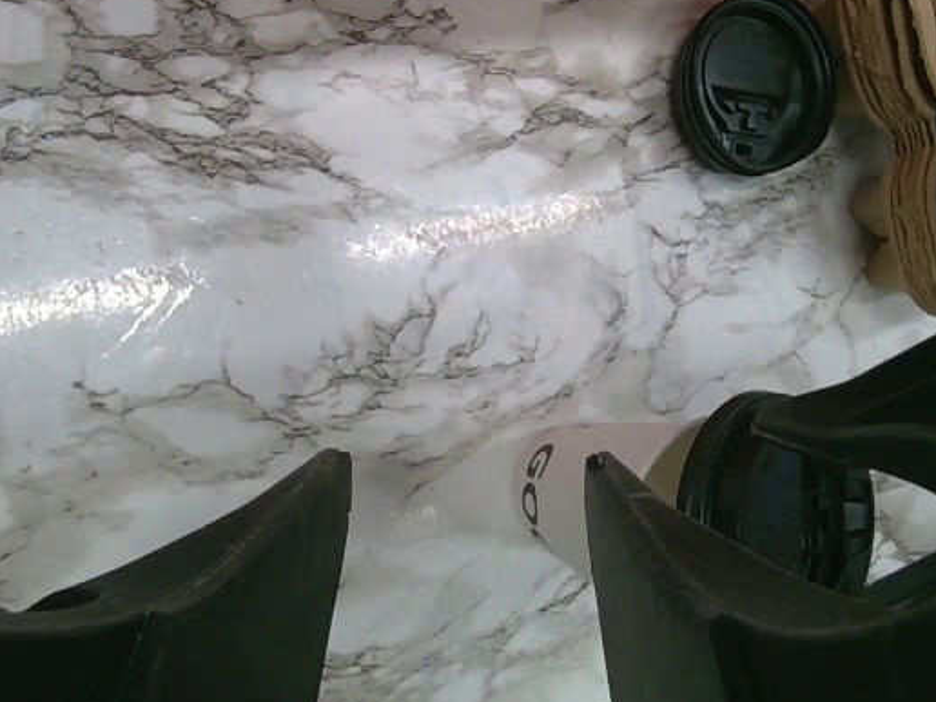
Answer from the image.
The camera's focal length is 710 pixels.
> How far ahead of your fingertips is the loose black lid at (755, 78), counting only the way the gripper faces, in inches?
11.1
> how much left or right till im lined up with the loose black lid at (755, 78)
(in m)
right by 0.145
